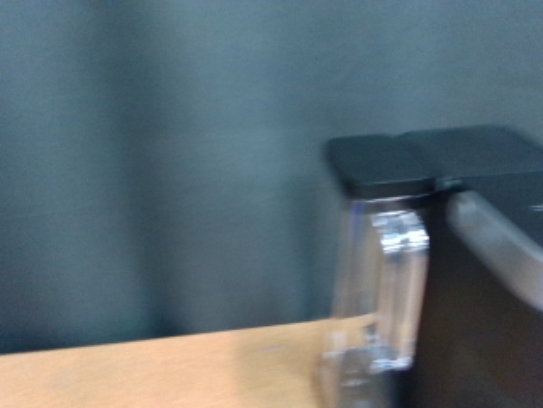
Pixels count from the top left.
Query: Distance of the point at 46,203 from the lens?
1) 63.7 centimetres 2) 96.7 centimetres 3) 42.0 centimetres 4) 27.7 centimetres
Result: 1)
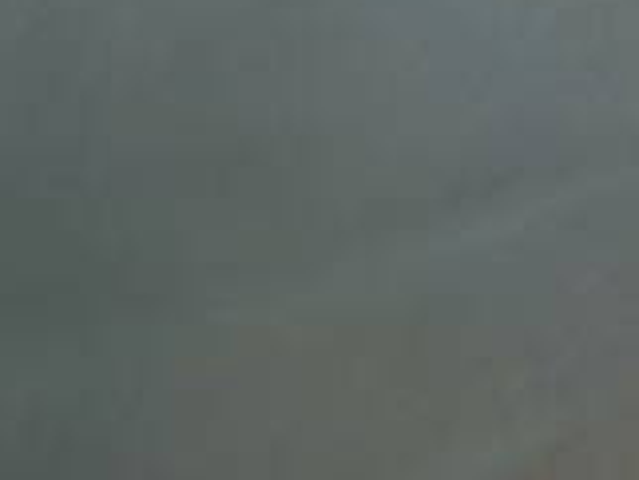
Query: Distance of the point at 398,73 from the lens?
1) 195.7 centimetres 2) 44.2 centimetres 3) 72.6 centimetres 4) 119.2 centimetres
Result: 2)
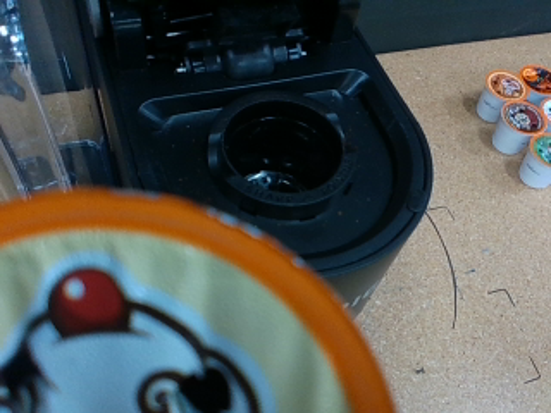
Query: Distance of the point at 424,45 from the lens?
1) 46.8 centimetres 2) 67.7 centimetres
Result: 2)
